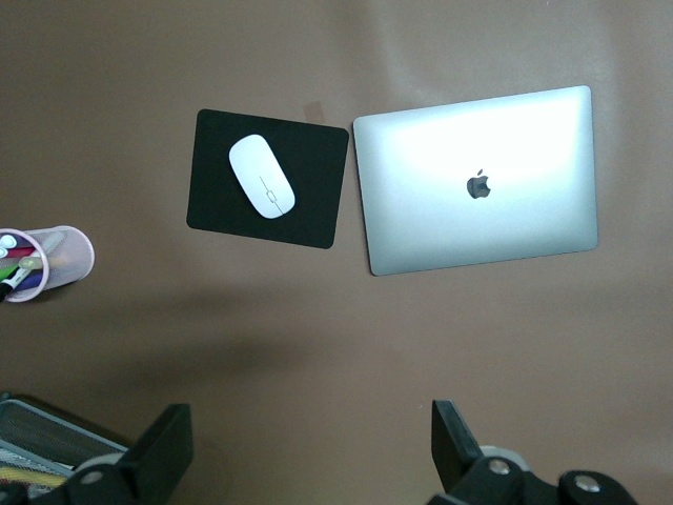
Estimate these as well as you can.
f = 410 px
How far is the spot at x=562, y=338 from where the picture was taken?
56.2 cm.

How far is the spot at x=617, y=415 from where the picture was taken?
57.4 cm.

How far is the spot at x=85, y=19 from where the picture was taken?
53.3 cm.

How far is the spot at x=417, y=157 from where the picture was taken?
53.1 cm.

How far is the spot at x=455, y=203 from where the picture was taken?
53.8 cm.

